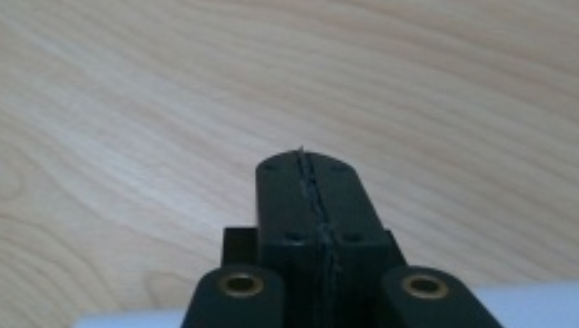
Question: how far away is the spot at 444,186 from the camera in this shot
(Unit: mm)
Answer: ~160 mm

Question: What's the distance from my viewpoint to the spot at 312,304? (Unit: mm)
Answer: ~78 mm

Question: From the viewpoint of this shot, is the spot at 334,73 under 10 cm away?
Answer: no

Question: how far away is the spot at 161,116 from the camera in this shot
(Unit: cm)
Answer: ~17.8 cm

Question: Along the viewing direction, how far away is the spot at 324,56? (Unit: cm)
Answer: ~18.4 cm

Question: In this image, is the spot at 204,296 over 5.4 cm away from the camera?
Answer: yes

